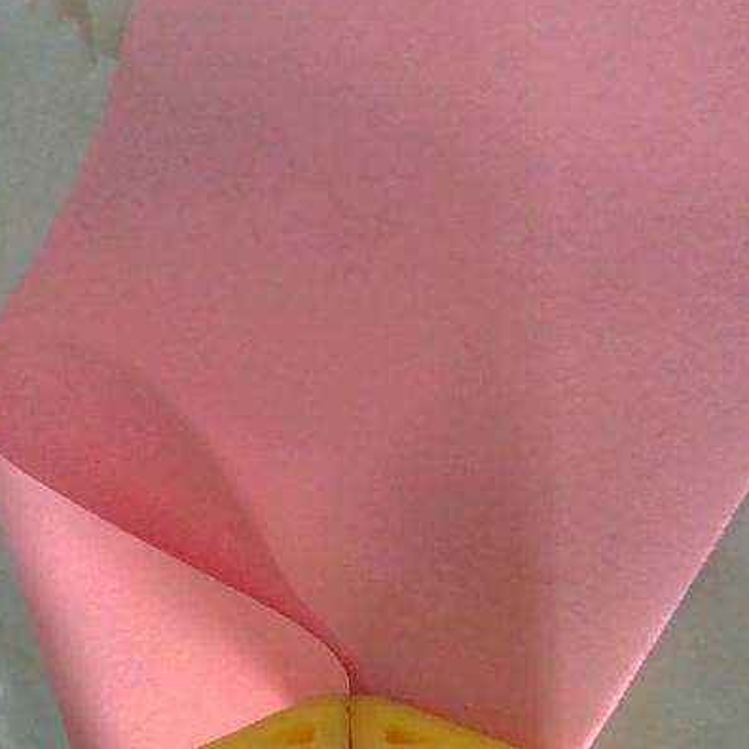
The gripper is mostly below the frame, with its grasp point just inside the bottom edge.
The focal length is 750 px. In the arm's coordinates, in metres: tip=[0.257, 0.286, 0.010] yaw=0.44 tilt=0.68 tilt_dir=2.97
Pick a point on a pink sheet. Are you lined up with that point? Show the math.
Pink sheet: at (429, 308)
Spot straight below the gripper: (356, 729)
Gap right in the picture: about 0.011 m
Gap up in the picture: about 0.052 m
Picture right, in the arm's axes = (cos(yaw), sin(yaw)) = (cos(0.44), sin(0.44)) = (0.905, 0.426)
Picture up, in the arm's axes = (-sin(yaw), cos(yaw)) = (-0.426, 0.905)
Move = gap right * picture right + gap up * picture up = 0.011 * (0.905, 0.426) + 0.052 * (-0.426, 0.905) = (-0.012, 0.052) m
Goal = tip + move = (0.257, 0.286) + (-0.012, 0.052) = (0.245, 0.338) m
Distance to move = sqrt((-0.012)^2 + 0.052^2) = 0.053 m
Lined up (within 0.02 m)? 0.053 >= 0.02, so no
